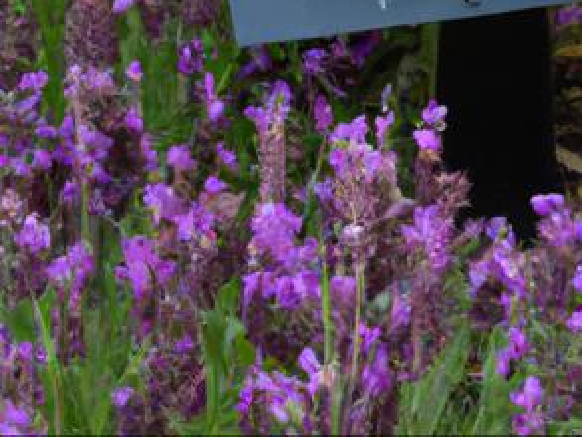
Looking through the camera, the black post at 501,110 is about 73.4 cm away.
The depth of pixel 314,88 is 77.0 cm.
The Euclidean distance from pixel 38,149 to the black post at 501,110 measures 13.2 cm.
The distance between the camera and pixel 441,6 comes out to 67.4 cm.
Pixel 187,92 appears at a camera distance of 72.5 cm.
Pixel 38,149 is at a depth of 69.0 cm.
